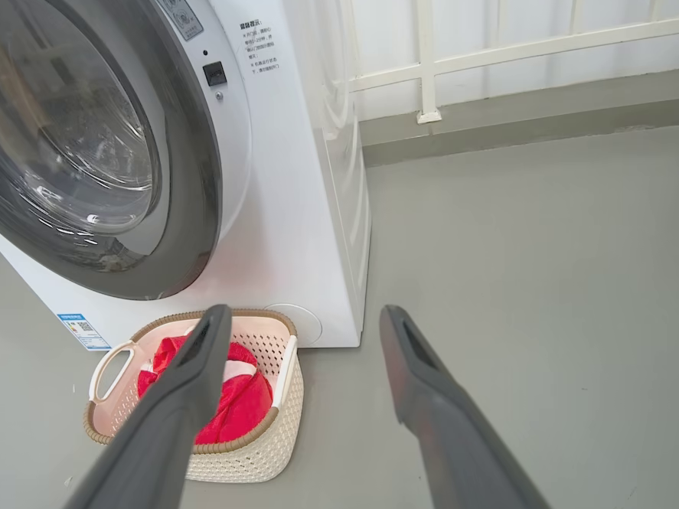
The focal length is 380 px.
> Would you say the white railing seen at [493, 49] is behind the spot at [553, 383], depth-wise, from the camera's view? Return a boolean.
True
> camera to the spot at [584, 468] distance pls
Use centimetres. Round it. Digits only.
46
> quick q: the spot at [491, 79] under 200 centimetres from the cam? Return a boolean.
True
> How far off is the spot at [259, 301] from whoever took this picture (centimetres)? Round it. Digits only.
60
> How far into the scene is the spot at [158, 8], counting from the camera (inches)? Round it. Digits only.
13
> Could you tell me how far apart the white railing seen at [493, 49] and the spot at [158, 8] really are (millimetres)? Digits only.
1128
